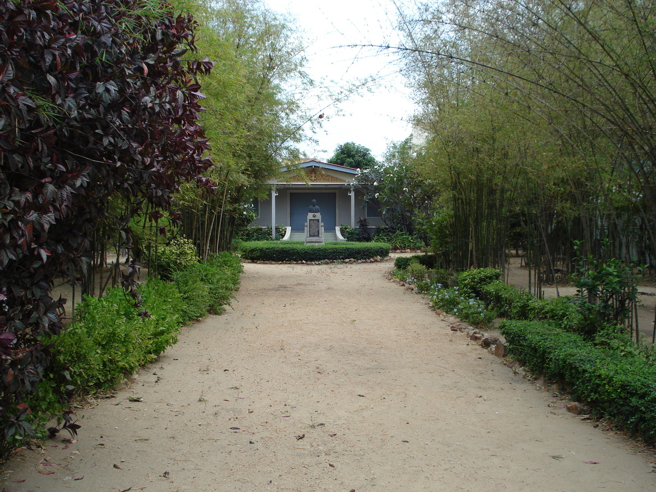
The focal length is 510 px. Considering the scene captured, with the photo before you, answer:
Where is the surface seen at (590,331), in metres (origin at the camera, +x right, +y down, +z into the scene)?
(2.39, 0.77, 4.65)

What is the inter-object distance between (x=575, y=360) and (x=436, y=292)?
479 centimetres

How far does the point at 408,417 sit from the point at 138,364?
2277 mm

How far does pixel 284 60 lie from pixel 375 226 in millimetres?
12971

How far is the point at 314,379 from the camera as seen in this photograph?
4469 mm

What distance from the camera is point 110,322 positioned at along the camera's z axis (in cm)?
391

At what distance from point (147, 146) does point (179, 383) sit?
2.33 metres

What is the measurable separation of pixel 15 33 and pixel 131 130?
730mm

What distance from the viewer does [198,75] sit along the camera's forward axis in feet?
17.2

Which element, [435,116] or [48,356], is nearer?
[48,356]

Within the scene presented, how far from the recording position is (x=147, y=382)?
4.19m

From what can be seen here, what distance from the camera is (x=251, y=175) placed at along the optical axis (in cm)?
1116

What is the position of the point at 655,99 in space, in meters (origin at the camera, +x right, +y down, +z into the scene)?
(2.46, -1.10, 3.83)

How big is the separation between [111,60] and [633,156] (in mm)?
4197

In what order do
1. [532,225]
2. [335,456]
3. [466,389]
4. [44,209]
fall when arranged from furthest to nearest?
[532,225] > [466,389] > [335,456] > [44,209]

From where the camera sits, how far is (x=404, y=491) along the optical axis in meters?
2.58

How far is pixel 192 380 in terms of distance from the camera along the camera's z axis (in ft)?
14.1

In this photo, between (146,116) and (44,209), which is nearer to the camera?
(44,209)

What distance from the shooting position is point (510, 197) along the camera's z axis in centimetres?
740

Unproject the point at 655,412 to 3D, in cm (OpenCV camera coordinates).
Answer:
(187, 95, 291)

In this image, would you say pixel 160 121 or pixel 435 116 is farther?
pixel 435 116

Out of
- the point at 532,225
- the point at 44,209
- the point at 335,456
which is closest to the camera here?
the point at 44,209

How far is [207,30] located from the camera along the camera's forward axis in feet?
16.7
